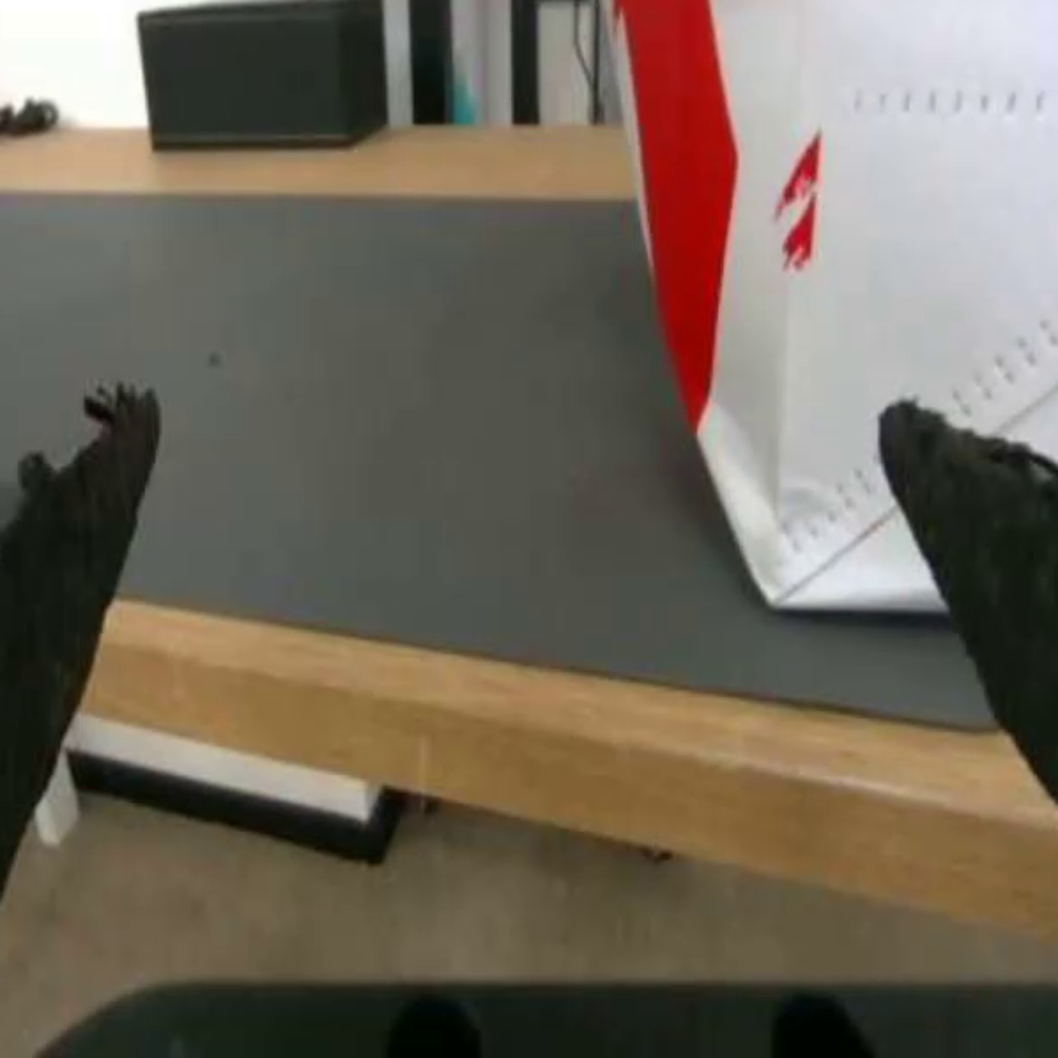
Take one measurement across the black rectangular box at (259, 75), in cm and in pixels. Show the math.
Physical span ≈ 22.7 cm
Opposite edges: (145, 82), (385, 68)
Span in the image = √((385 − 145)² + (82 − 68)²) = 240 px
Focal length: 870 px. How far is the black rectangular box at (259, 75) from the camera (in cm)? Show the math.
Depth = focal length × physical span / span in the image = 870 × 22.7 / 240 = 82.3 cm
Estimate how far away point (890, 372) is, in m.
0.216
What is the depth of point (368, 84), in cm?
83.1
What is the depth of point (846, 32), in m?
0.199
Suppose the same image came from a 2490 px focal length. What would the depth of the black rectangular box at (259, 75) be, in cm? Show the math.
Depth = focal length × physical span / span in the image = 2490 × 22.7 / 240 = 235.5 cm
